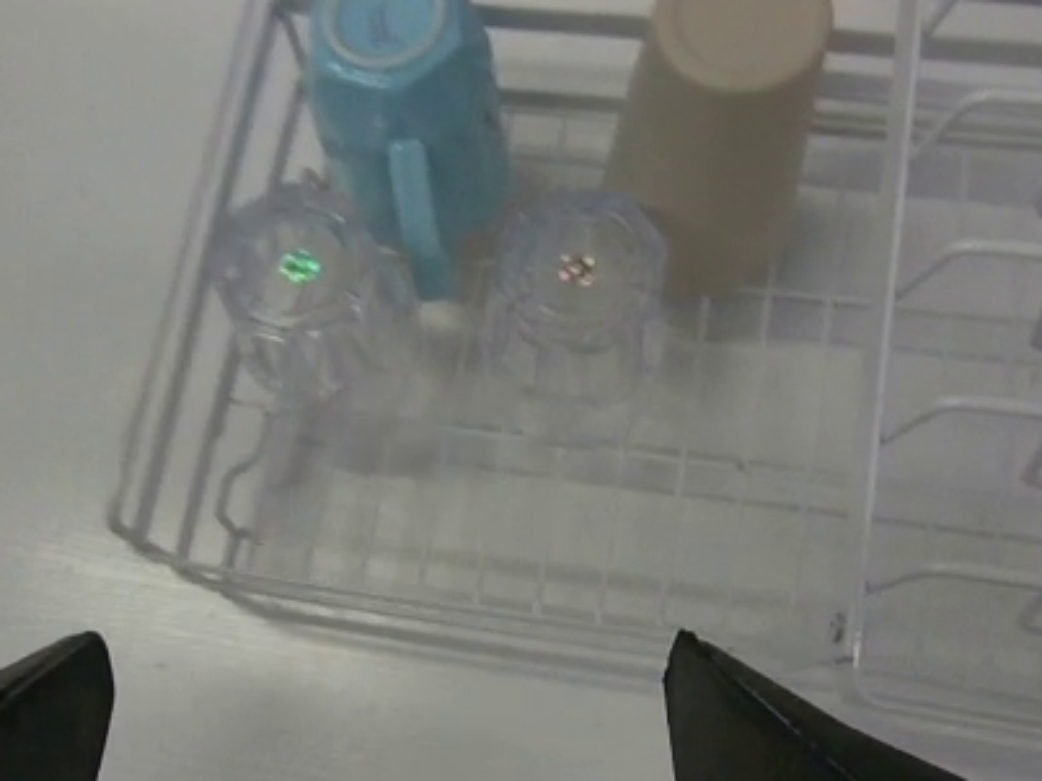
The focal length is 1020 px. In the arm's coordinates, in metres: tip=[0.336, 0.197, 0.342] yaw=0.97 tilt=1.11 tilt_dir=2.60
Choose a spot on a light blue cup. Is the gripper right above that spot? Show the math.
Light blue cup: at (402, 84)
Where the gripper would land: (505, 744)
Gap right in the image ≈ -0.026 m
Gap up in the image ≈ 0.237 m
Image right, in the arm's axes = (cos(yaw), sin(yaw)) = (cos(0.97), sin(0.97)) = (0.565, 0.825)
Image up, in the arm's axes = (-sin(yaw), cos(yaw)) = (-0.825, 0.565)
Move = gap right × image right + gap up × image up = -0.026 × (0.565, 0.825) + 0.237 × (-0.825, 0.565) = (-0.210, 0.112) m
Goal = tip + move = (0.336, 0.197) + (-0.210, 0.112) = (0.126, 0.309) m
Distance to move = √((-0.210)² + 0.112²) = 0.238 m
Lined up (within 0.02 m)? 0.238 ≥ 0.02, so no
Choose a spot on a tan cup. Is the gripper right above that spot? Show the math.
Tan cup: at (717, 115)
Where the gripper would land: (505, 744)
Gap right in the image ≈ 0.086 m
Gap up in the image ≈ 0.209 m
Image right, in the arm's axes = (cos(yaw), sin(yaw)) = (cos(0.97), sin(0.97)) = (0.565, 0.825)
Image up, in the arm's axes = (-sin(yaw), cos(yaw)) = (-0.825, 0.565)
Move = gap right × image right + gap up × image up = 0.086 × (0.565, 0.825) + 0.209 × (-0.825, 0.565) = (-0.124, 0.189) m
Goal = tip + move = (0.336, 0.197) + (-0.124, 0.189) = (0.212, 0.386) m
Distance to move = √((-0.124)² + 0.189²) = 0.226 m
Lined up (within 0.02 m)? 0.226 ≥ 0.02, so no
